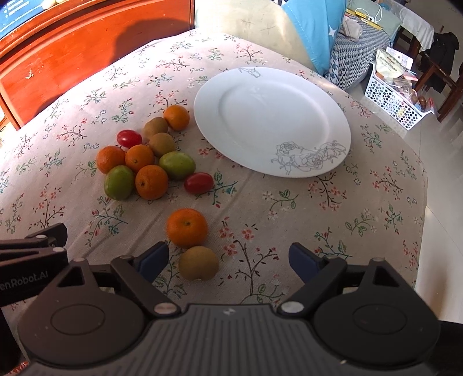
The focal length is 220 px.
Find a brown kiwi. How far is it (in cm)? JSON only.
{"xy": [198, 263], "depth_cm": 14.8}
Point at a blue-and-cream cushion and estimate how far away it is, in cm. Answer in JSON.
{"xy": [312, 31], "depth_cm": 26.6}
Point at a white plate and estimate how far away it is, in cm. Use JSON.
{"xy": [272, 121], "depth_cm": 24.9}
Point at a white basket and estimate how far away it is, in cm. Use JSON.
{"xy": [396, 101], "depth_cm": 79.6}
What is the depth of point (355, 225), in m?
0.197
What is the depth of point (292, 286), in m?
0.161
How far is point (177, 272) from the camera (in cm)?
16.2
